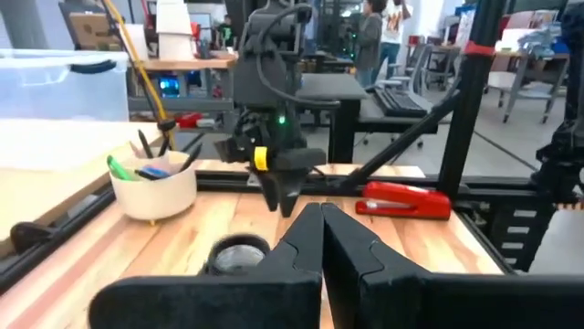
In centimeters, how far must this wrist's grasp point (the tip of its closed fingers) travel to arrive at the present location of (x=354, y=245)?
3.8

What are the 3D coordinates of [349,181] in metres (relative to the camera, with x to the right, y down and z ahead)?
(0.122, 0.032, 0.660)

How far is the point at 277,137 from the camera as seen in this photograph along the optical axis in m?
0.391

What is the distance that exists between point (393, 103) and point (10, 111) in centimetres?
112.7

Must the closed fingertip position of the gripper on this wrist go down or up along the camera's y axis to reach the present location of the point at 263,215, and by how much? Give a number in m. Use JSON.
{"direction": "down", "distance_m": 0.077}

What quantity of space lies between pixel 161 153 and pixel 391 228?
461 mm

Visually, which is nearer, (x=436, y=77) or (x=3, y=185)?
(x=3, y=185)

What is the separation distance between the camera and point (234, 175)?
719 mm

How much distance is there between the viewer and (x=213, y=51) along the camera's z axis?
7.954 feet

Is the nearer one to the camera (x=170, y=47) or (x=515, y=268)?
(x=515, y=268)

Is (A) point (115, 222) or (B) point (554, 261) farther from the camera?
(B) point (554, 261)

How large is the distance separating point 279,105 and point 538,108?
645.7 centimetres

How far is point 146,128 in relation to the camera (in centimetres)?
102.9

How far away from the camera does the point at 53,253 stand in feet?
1.559

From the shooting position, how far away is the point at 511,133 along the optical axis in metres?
3.866

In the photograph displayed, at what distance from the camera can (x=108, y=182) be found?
0.728 metres

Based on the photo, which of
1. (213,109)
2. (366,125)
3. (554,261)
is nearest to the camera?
(366,125)

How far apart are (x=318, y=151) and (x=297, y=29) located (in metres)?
0.163

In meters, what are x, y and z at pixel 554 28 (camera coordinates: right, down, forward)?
(3.468, -1.845, 3.908)

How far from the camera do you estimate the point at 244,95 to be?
351 mm

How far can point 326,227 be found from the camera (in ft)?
0.279

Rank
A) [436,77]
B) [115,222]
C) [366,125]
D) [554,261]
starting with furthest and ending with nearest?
[436,77] > [554,261] > [366,125] > [115,222]

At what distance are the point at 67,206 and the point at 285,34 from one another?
1.869 feet

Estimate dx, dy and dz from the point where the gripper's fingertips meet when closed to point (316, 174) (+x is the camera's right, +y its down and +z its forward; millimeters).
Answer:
(43, -2, 609)

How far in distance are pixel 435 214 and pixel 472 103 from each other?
0.742 feet

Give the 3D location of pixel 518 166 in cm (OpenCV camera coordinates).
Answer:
(223.7, -0.5, 291.7)

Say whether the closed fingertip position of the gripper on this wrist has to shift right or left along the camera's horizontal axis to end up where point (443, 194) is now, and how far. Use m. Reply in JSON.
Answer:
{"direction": "right", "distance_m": 0.319}
